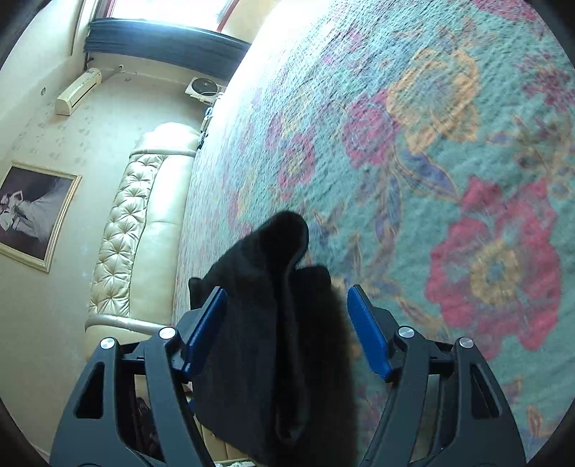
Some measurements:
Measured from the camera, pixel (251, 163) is 14.3 inches away.
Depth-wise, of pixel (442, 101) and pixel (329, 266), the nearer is pixel (442, 101).
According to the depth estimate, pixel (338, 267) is 6.1 inches from the camera.
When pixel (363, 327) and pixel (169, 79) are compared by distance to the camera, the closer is pixel (363, 327).
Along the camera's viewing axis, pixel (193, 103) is 81.0 inches out.
